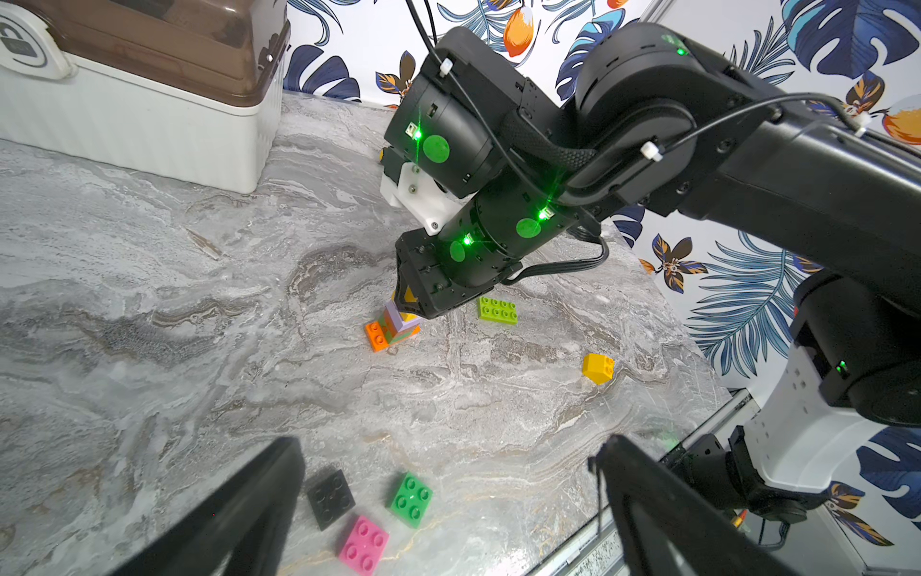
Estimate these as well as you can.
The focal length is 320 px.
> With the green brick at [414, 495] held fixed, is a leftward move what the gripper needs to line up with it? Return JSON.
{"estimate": true}
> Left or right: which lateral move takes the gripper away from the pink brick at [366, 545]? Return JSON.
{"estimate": "right"}
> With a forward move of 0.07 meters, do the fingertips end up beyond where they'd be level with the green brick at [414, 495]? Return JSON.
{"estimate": false}
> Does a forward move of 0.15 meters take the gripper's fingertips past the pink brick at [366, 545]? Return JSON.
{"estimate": true}
